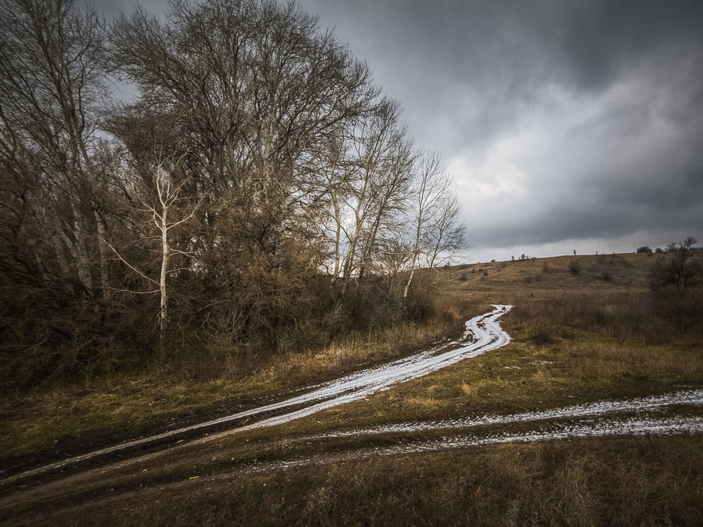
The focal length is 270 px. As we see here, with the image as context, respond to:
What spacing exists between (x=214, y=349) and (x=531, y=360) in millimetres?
11579

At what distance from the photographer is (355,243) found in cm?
1450

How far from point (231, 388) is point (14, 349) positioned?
18.2 feet

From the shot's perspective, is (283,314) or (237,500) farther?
(283,314)

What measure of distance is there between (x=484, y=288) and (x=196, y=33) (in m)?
55.3

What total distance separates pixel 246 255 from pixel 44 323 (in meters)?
5.60

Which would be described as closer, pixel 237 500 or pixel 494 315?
pixel 237 500

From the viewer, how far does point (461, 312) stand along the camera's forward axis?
2378 cm

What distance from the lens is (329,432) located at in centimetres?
517

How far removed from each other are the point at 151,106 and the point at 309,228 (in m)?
9.02

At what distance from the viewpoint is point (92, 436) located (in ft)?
17.0

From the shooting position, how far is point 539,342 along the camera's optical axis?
43.3ft

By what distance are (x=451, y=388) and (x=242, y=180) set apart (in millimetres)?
11592

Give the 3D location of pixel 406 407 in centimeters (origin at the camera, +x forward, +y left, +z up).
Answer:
(629, -125, -331)

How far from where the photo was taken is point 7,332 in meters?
7.06

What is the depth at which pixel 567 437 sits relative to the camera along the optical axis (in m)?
4.98

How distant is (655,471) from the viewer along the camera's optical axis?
3.89m

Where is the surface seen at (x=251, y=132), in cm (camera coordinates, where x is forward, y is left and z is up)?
(1418, 525, 686)

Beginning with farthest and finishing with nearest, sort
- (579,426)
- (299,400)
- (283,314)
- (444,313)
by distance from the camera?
(444,313), (283,314), (299,400), (579,426)

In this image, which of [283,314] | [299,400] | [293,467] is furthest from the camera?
[283,314]

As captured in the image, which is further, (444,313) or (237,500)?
(444,313)

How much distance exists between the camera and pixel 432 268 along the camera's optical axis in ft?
57.9

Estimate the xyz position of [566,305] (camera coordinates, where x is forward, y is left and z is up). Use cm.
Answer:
(2394, -1869, -363)
